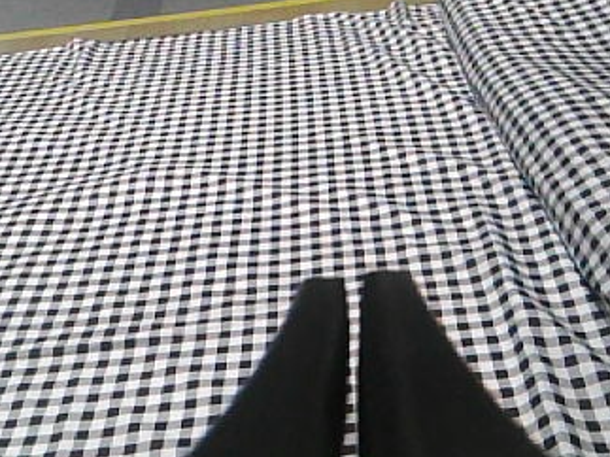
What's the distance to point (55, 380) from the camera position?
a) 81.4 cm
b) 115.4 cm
a)
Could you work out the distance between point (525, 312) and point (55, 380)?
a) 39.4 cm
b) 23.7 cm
a)
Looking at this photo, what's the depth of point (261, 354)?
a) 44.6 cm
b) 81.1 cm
b)
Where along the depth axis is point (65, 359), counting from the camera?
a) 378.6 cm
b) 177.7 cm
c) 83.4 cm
c)
